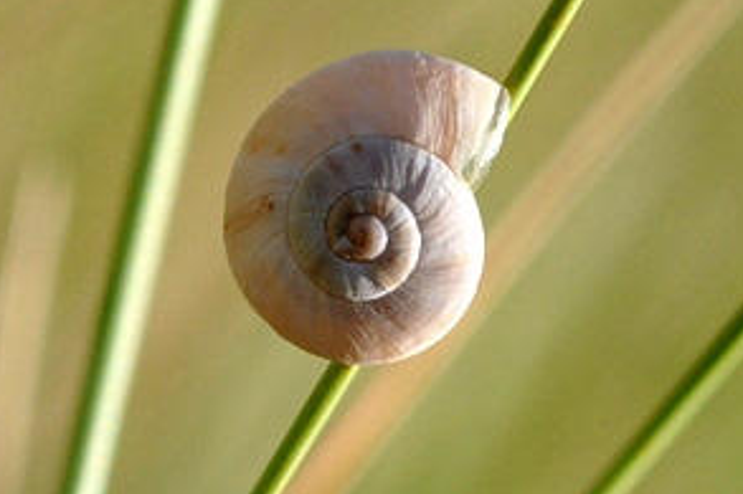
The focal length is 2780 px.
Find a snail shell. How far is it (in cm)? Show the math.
Position in the image: (366, 203)
Endpoints: (305, 348), (427, 57)
Apparent size = sqrt((427 - 305)^2 + (348 - 57)^2) = 316 px
Actual size: about 1.3 cm
Depth = focal length * actual size / apparent size = 2780 * 1.3 / 316 = 11.4 cm
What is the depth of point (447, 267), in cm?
11.9
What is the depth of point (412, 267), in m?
0.118
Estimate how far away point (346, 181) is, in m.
0.116
